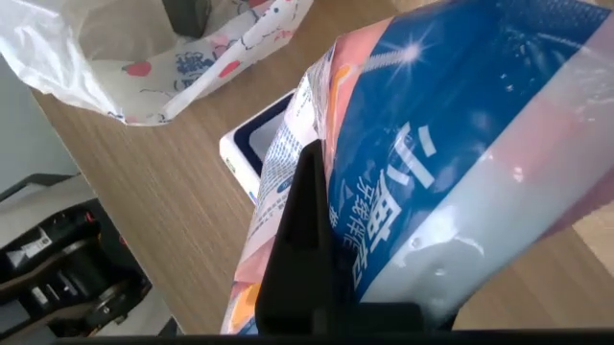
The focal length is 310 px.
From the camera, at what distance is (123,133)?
35.0cm

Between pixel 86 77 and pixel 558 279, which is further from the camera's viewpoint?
pixel 558 279

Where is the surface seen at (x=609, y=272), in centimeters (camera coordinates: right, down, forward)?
(38.2, 12.8, 38.8)

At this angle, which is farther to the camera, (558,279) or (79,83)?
(558,279)

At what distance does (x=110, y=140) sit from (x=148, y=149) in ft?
0.132

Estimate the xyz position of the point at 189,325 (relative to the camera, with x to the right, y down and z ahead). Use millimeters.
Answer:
(-116, 156, 314)

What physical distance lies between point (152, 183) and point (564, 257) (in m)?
0.536

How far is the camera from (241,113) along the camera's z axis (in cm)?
38.4

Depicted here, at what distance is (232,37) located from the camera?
390 millimetres

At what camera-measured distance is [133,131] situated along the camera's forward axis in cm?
35.2

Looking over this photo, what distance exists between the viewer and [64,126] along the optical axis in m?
0.339

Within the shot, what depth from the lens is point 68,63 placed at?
0.954ft

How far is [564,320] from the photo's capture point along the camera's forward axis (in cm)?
39.4

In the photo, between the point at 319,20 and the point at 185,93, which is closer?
the point at 185,93

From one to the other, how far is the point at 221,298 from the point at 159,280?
0.065 meters

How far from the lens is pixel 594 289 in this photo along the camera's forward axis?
0.415m

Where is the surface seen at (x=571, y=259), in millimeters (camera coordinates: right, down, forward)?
(361, 120, 419)

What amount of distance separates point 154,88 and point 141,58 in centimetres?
5.2

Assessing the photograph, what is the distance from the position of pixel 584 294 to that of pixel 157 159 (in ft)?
1.863

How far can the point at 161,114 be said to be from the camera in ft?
1.086

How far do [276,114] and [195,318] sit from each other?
225mm
